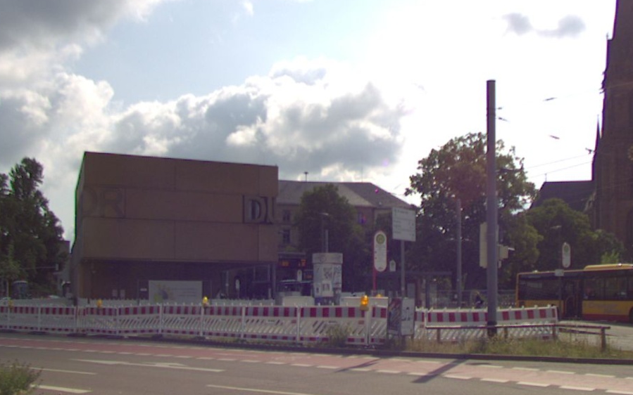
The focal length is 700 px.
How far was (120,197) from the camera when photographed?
32.3m

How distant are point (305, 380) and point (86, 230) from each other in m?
22.1

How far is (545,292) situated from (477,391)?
29.5 metres

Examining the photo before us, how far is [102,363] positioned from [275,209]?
2036cm

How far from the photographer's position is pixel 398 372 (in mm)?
12820

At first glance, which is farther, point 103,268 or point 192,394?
point 103,268

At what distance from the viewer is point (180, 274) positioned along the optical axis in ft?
119

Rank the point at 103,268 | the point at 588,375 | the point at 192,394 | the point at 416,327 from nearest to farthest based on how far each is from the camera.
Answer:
the point at 192,394 < the point at 588,375 < the point at 416,327 < the point at 103,268

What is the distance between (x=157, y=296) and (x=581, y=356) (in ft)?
73.7

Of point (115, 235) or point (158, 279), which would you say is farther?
point (158, 279)

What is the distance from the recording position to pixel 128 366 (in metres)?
14.6

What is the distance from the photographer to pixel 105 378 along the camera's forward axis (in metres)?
12.7

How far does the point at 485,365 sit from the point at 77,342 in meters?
14.6

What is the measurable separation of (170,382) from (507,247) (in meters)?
13.3

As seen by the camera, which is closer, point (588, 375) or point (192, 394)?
point (192, 394)

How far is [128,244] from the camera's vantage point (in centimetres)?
3208

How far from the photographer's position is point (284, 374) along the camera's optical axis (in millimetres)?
12949

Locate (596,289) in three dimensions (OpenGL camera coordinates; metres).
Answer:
(14.41, -4.62, -35.55)

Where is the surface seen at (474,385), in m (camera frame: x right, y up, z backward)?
(2.55, -2.94, -11.00)

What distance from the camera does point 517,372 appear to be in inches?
501

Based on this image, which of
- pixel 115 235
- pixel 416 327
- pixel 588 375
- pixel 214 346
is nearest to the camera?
pixel 588 375

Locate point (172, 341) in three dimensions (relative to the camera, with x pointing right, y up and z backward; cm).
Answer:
(-451, -440, -2180)

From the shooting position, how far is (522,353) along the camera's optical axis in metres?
16.1
